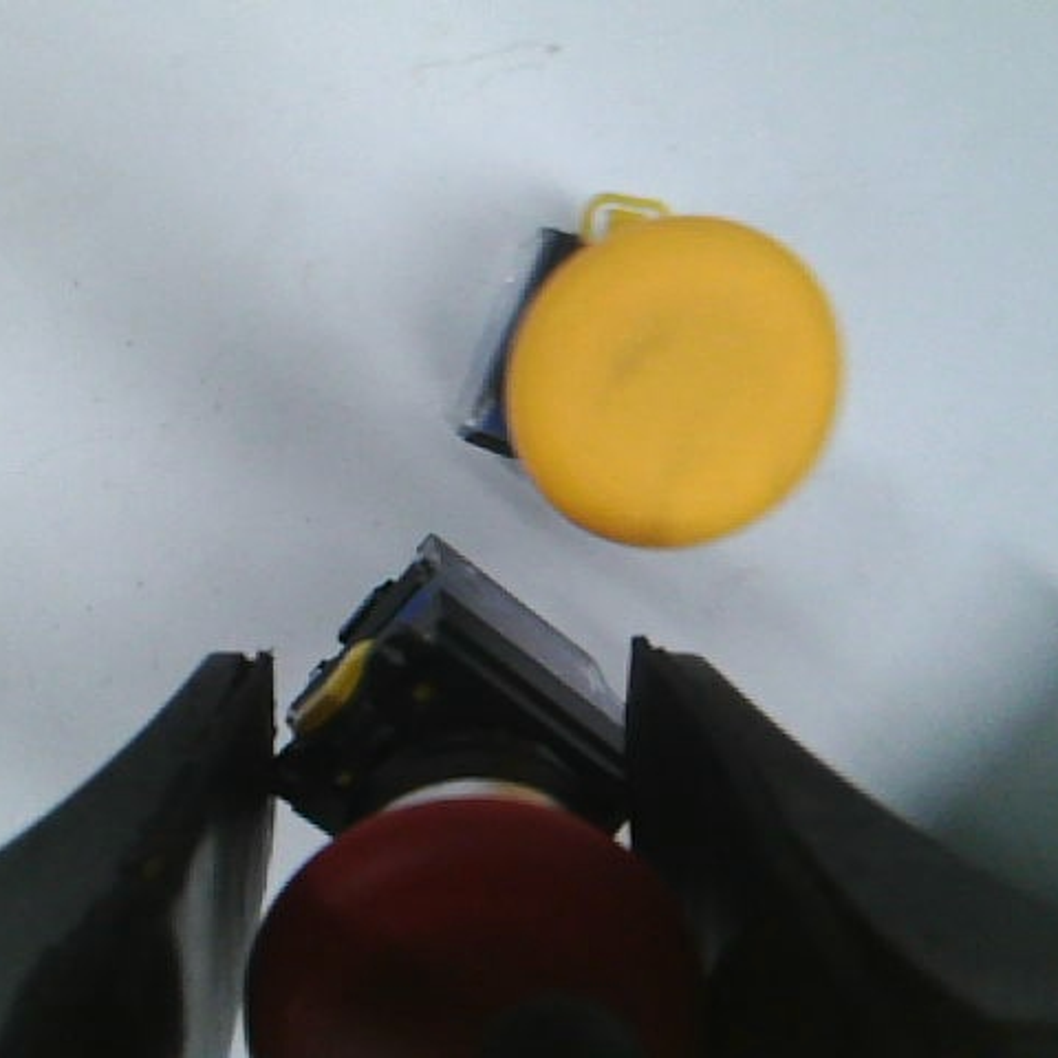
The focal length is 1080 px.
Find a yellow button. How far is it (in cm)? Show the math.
Pixel: (675, 353)
Endpoints: (508, 381), (838, 381)
Size in the image = 838 - 508 = 330 px
True size ~ 3.6 cm
Distance from the camera = focal length * true size / size in the image = 1080 * 3.6 / 330 = 11.8 cm
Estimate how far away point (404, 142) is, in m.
0.183
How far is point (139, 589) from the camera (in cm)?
19.2
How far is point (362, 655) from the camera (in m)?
0.127
